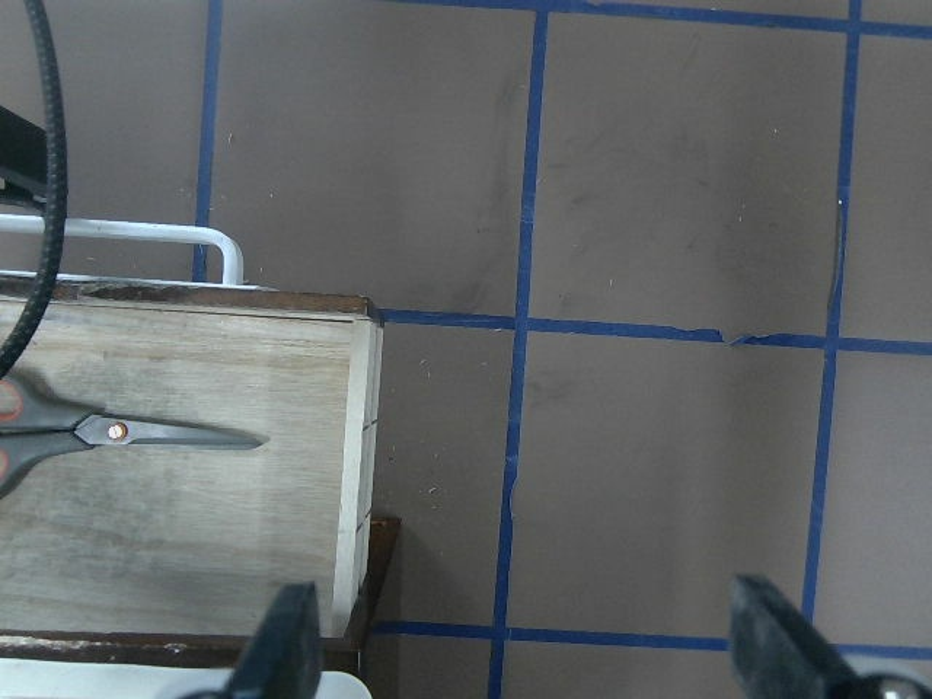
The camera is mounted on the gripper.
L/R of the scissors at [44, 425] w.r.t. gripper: left
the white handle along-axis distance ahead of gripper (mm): 214
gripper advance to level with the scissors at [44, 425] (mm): 220
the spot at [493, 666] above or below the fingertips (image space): below
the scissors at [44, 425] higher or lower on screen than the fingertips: higher
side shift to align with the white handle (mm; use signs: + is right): -262
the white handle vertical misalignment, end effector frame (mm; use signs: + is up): 106
